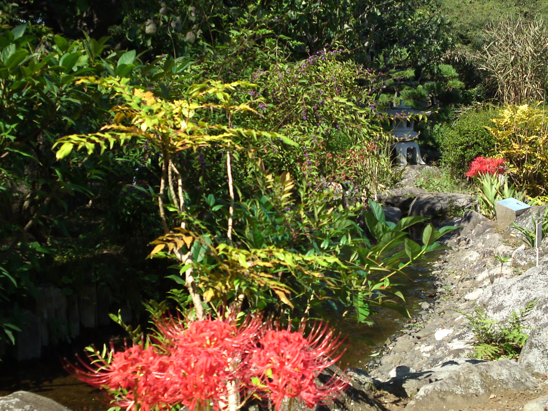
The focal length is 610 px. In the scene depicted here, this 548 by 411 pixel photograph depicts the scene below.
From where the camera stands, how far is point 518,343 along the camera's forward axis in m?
4.46

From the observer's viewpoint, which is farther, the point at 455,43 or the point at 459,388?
the point at 455,43

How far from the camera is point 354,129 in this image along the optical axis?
4.77 metres

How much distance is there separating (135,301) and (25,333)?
38.3 inches

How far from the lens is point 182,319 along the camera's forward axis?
3505mm

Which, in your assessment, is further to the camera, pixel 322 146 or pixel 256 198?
pixel 322 146

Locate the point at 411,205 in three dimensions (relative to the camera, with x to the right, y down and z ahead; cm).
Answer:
(255, 0, 1134)

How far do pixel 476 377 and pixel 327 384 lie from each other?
1415mm

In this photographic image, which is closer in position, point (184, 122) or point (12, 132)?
point (184, 122)

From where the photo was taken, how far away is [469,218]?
30.7 ft

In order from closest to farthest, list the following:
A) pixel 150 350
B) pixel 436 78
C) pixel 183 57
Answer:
1. pixel 150 350
2. pixel 183 57
3. pixel 436 78

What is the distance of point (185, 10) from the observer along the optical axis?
6109 mm

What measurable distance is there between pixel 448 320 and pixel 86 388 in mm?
3704

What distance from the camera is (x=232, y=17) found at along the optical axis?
6.93 m

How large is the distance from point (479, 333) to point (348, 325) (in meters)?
1.55

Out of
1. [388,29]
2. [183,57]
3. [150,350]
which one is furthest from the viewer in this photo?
[388,29]

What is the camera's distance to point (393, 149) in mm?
15636

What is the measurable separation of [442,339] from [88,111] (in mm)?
3958

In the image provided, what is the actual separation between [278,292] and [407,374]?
2.43 metres

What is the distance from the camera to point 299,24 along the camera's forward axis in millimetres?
6008

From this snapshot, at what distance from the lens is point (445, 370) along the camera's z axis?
162 inches

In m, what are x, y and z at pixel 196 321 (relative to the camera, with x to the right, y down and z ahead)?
(-0.22, 0.33, 1.75)

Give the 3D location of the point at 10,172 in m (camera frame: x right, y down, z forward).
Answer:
(-1.58, -0.19, 3.78)
